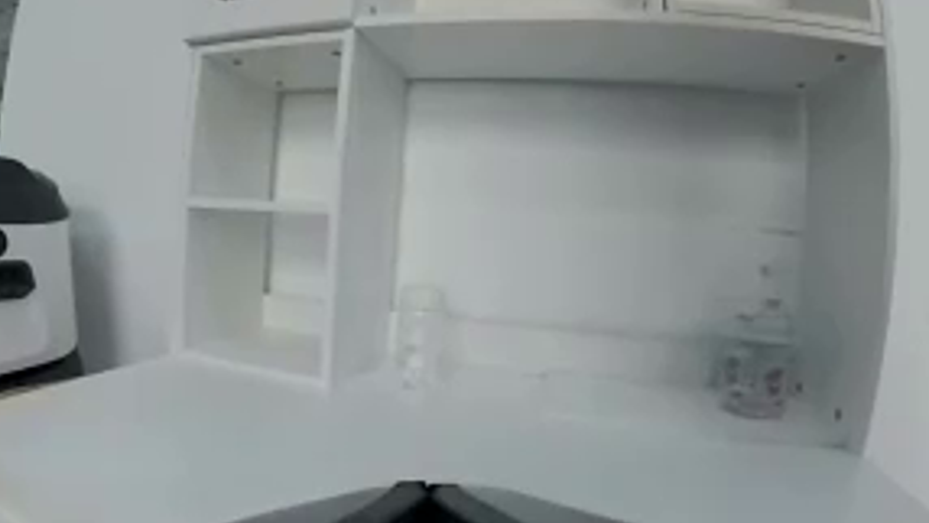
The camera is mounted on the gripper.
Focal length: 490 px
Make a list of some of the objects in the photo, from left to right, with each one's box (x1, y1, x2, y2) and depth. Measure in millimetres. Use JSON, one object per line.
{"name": "clear glass bottle", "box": [393, 286, 448, 393], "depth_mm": 672}
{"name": "clear glass jar", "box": [715, 315, 796, 419], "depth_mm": 553}

